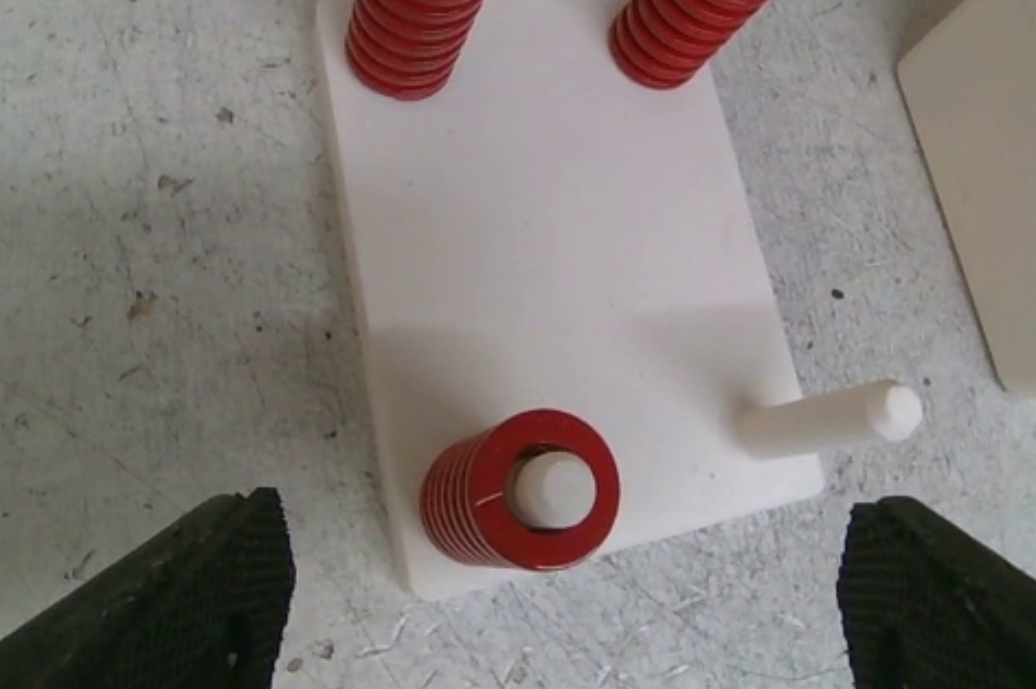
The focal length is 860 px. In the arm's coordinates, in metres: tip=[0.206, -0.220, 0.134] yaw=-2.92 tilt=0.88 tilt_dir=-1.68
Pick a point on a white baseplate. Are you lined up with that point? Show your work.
White baseplate: at (552, 246)
Going straight down, the gripper lands at: (386, 562)
Offset right in the picture ≈ 0.037 m
Offset up in the picture ≈ 0.082 m
Picture right, in the arm's axes = (cos(yaw), sin(yaw)) = (cos(-2.92), sin(-2.92)) = (-0.976, -0.220)
Picture up, in the arm's axes = (-sin(yaw), cos(yaw)) = (0.220, -0.976)
Move = offset right × picture right + offset up × picture up = 0.037 × (-0.976, -0.220) + 0.082 × (0.220, -0.976) = (-0.018, -0.088) m
New position = tip + move = (0.206, -0.220) + (-0.018, -0.088) = (0.188, -0.308) m
Length of the move = √((-0.018)² + (-0.088)²) = 0.090 m
Lined up (within 0.02 m)? 0.090 ≥ 0.02, so no
